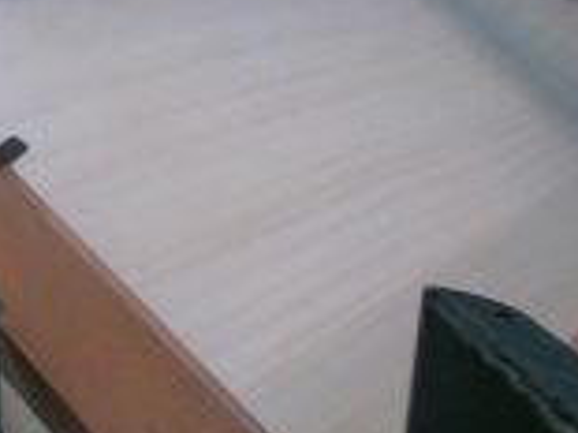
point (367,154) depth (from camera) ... 0.22 metres.
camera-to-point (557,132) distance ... 0.26 metres.
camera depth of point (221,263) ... 0.17 metres.
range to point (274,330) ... 0.16 metres.
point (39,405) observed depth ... 0.09 metres.
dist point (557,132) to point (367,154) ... 0.07 metres.
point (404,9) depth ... 0.28 metres.
